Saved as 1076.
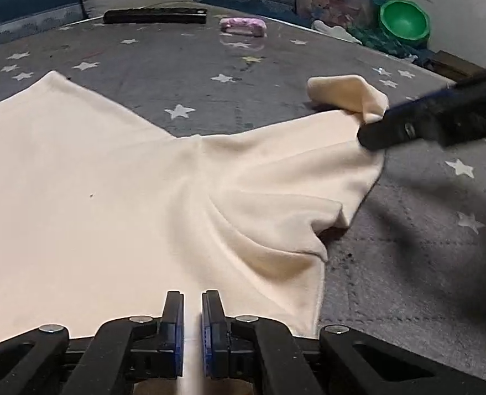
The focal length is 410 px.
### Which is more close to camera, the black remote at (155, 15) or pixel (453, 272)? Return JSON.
{"value": "pixel (453, 272)"}

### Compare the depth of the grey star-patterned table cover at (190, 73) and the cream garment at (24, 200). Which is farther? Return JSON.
{"value": "grey star-patterned table cover"}

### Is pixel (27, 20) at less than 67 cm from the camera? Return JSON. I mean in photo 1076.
{"value": false}

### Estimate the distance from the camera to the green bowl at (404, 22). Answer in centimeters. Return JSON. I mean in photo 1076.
{"value_cm": 173.2}

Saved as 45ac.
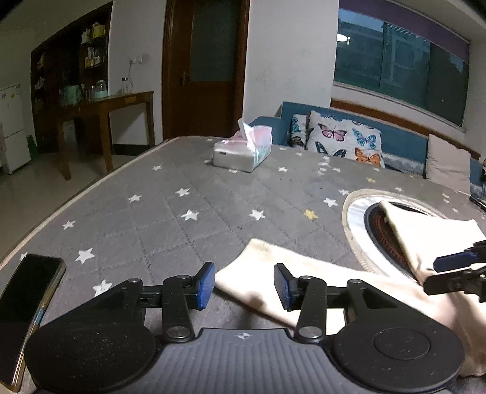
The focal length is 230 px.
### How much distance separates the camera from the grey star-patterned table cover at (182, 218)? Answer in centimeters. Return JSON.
{"value_cm": 28.5}

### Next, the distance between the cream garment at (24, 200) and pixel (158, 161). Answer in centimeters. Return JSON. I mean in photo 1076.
{"value_cm": 8.6}

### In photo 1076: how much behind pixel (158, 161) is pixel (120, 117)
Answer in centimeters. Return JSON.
{"value_cm": 5.3}

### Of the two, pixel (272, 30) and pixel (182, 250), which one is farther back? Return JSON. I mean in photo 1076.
{"value": "pixel (272, 30)"}

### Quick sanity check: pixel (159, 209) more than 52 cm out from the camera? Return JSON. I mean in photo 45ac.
{"value": false}

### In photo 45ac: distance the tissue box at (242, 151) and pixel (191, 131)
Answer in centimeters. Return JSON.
{"value_cm": 204.2}

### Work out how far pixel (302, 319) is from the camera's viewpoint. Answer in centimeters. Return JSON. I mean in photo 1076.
{"value_cm": 16.7}

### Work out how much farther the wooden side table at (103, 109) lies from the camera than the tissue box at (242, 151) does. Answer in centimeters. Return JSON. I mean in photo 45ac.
{"value_cm": 101.5}

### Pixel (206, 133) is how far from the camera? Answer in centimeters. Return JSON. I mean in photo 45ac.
{"value_cm": 220.5}

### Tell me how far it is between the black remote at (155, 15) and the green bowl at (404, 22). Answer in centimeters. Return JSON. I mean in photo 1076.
{"value_cm": 156.9}

